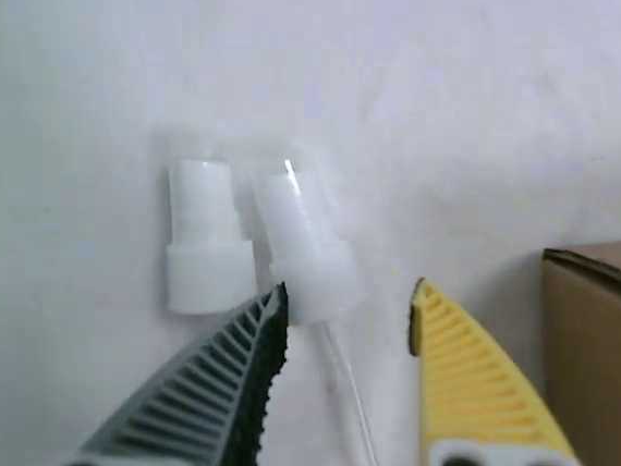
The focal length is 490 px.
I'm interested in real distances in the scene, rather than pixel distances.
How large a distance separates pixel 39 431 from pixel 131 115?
0.096 meters

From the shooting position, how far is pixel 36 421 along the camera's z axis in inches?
5.75

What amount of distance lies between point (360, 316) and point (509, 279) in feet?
0.145

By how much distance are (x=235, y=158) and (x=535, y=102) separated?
82 mm

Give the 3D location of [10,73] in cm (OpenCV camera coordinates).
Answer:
(-7.7, -4.1, 12.7)

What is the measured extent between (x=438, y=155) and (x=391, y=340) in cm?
5.5

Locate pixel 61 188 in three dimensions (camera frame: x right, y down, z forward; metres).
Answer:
(-0.066, -0.012, 0.132)

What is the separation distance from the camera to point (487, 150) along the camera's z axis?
5.32 inches

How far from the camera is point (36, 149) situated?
130 mm

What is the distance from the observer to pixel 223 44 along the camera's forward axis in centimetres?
13.0

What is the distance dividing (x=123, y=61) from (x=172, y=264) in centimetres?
5.5

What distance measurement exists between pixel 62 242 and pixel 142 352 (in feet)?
0.122

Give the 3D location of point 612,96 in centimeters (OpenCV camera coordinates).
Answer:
(8.1, -3.7, 13.2)

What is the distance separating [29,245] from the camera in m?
0.134

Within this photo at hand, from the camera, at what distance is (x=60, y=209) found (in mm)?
132

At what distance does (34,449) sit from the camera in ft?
0.487

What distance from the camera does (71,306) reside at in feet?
0.452

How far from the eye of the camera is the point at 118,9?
0.416ft
